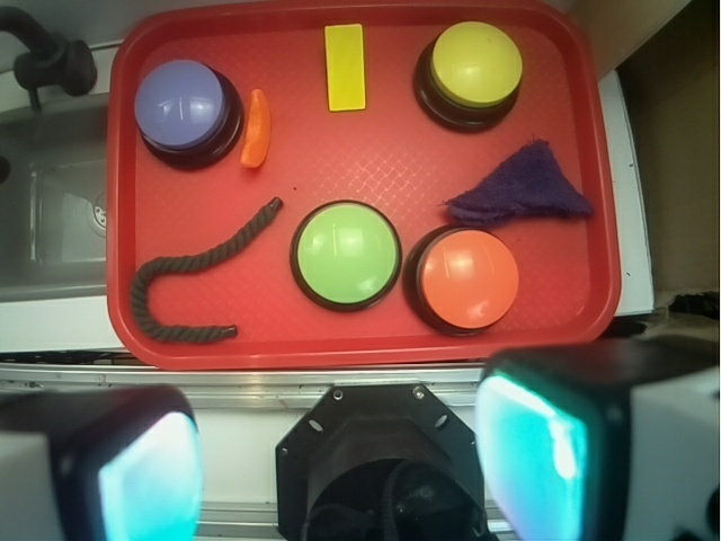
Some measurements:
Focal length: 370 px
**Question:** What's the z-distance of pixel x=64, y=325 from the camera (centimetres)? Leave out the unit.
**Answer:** 29.3

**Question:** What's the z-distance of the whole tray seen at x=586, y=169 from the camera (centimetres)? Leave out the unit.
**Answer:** 30.1

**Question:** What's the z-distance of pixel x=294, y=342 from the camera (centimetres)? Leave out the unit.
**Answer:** 29.5

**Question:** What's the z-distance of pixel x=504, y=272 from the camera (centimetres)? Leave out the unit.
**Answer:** 27.2

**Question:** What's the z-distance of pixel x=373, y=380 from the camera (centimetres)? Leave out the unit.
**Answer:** 28.5

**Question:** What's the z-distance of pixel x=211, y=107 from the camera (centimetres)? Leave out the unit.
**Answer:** 27.5

